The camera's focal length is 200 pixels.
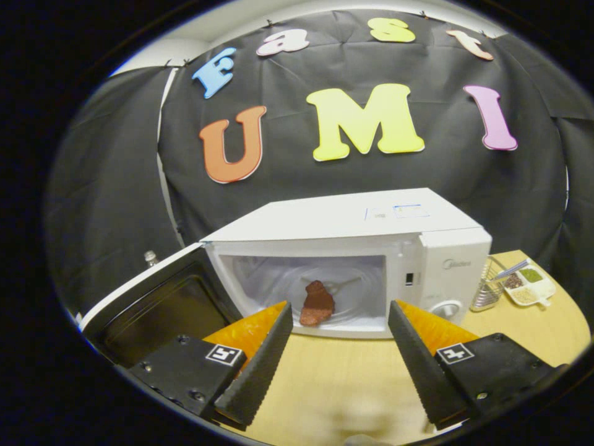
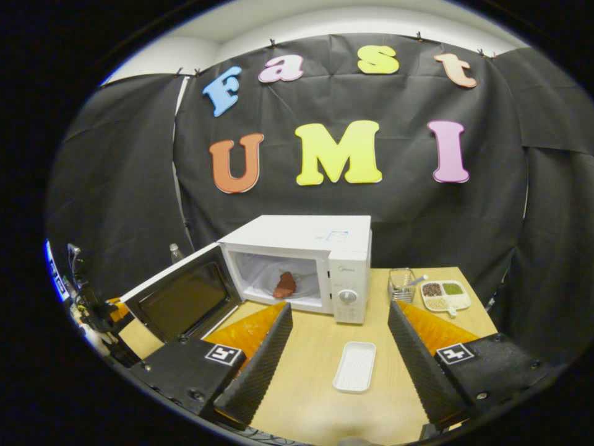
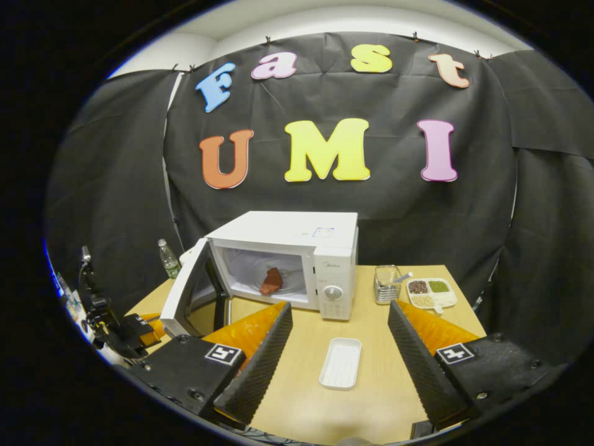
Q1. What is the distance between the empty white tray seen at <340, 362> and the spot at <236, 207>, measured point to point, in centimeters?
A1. approximately 88.2 cm

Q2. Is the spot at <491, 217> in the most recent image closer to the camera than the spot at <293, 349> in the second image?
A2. no

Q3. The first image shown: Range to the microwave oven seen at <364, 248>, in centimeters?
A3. approximately 21.4 cm

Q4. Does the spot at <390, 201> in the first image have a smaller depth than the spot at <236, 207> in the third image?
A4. yes

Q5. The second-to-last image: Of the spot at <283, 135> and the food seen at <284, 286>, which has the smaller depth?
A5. the food seen at <284, 286>

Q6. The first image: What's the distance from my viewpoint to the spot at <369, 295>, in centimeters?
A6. approximately 38.0 cm

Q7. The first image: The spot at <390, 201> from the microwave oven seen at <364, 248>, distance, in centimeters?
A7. approximately 19.5 cm

